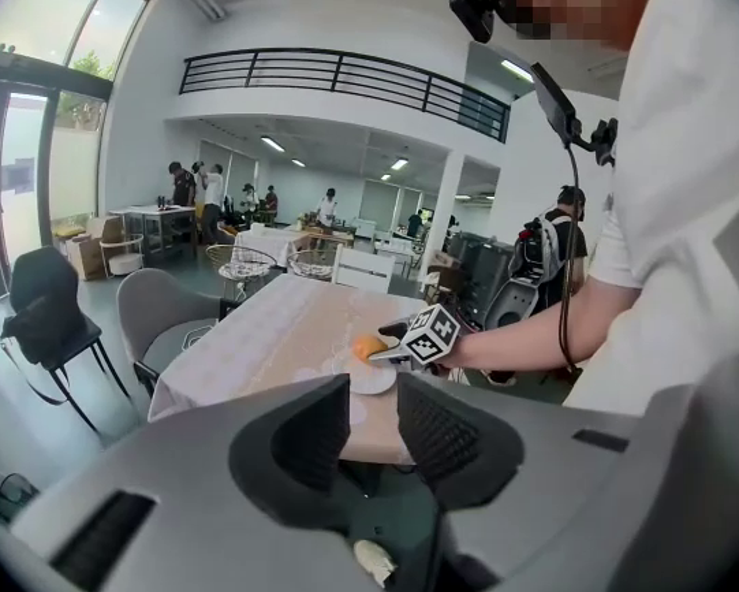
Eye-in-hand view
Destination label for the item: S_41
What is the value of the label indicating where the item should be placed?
S_41
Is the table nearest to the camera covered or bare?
It is covered with a cloth.
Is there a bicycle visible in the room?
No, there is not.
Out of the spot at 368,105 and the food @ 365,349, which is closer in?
The food @ 365,349
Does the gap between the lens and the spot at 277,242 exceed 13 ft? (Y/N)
N
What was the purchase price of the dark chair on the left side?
The photo cannot show that.
